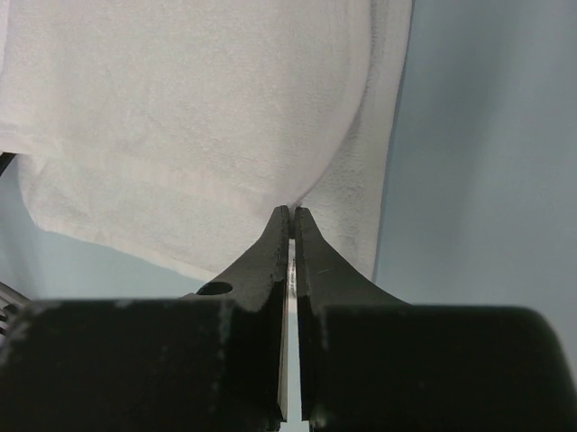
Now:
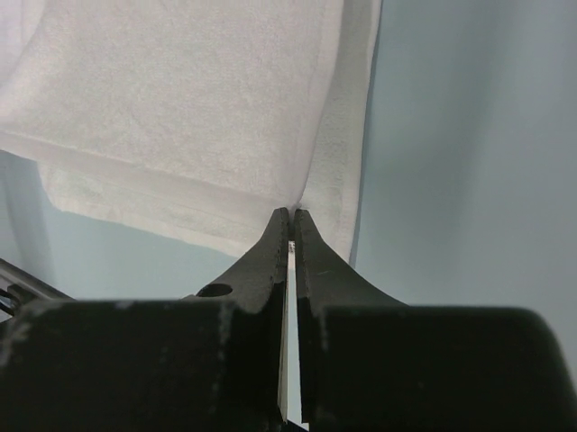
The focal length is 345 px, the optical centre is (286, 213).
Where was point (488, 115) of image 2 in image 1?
[549, 185]
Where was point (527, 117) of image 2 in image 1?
out of view
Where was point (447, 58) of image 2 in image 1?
[500, 109]
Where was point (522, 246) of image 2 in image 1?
out of view
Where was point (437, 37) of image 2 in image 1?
[488, 83]
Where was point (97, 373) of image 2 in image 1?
on the gripper
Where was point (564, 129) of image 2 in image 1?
out of view
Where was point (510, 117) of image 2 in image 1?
out of view
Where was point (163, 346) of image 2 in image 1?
on the gripper
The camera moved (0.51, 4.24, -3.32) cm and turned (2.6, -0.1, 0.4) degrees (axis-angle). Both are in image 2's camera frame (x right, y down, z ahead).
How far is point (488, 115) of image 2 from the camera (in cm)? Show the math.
Match in image 1: (549, 185)
Lens distortion: small
With the camera's turn undone = (549, 185) rotated by (-2.6, 0.1, -0.4) degrees = (549, 199)
Parallax in y = 199 - 115 = 84 px
Pixels from centre = 199 - 213 = -14 px
Depth = (focal length * move down - pixels from centre * move ahead) / parallax = (345 * 4.24 - (-14) * (-3.32)) / 84 = (1462.8 - 46.48) / 84 = 1416.32 / 84 = 16.9 cm
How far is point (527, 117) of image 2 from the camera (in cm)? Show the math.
Match in image 1: out of view, so can't triangulate
Depth: about 16.0 cm
